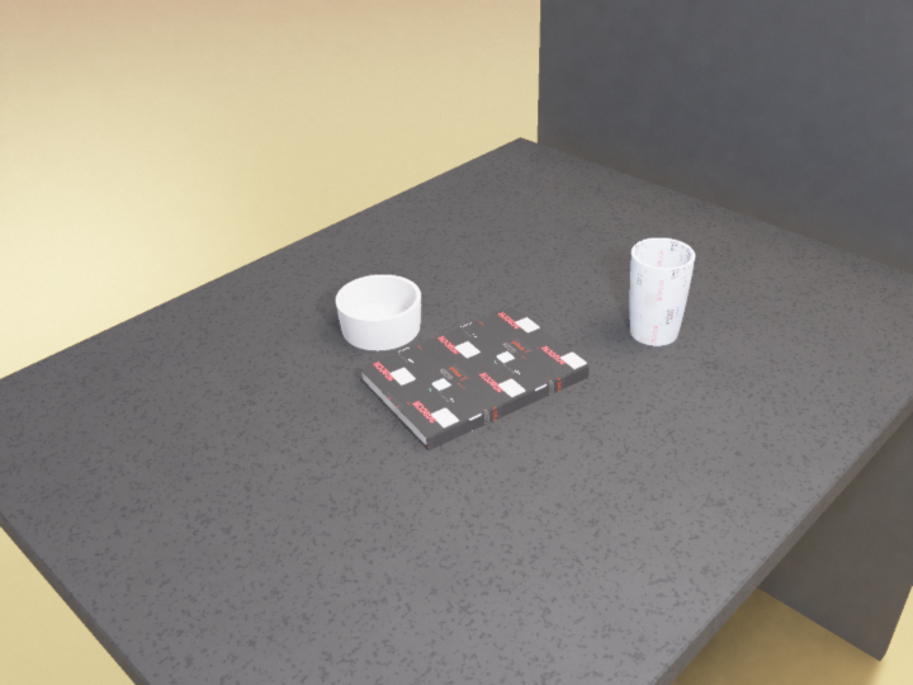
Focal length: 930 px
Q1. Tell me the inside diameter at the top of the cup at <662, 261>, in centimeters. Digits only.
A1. 5

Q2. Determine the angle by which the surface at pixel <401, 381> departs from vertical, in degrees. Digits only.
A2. 90

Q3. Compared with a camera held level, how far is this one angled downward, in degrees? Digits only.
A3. 36

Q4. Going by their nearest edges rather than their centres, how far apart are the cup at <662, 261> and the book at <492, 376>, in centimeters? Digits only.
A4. 8

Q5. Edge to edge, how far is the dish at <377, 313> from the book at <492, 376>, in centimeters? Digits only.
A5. 2

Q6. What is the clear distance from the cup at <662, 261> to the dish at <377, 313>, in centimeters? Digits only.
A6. 21

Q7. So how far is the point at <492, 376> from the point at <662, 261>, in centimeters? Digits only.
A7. 21

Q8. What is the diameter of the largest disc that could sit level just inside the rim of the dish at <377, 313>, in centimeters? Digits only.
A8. 8

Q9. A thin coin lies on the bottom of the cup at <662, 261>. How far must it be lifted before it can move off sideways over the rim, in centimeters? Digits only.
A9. 9

